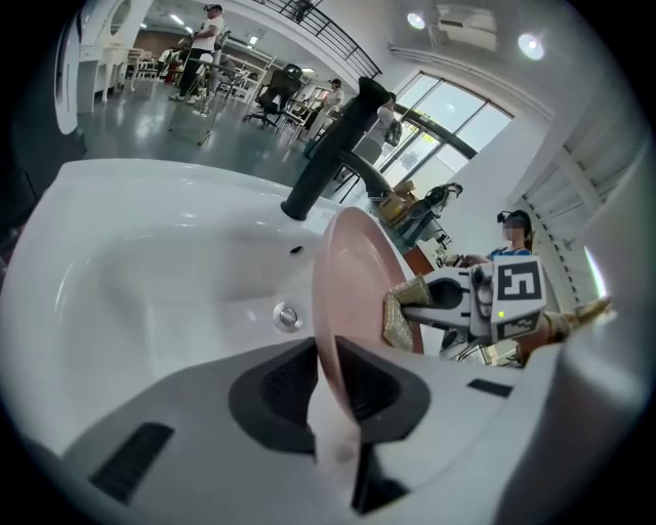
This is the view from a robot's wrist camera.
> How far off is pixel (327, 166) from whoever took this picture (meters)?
0.175 m
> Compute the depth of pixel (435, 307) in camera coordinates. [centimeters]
18.1 cm
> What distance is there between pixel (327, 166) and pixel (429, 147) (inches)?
203.2 in
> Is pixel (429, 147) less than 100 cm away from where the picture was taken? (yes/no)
no
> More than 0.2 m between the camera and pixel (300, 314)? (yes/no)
yes
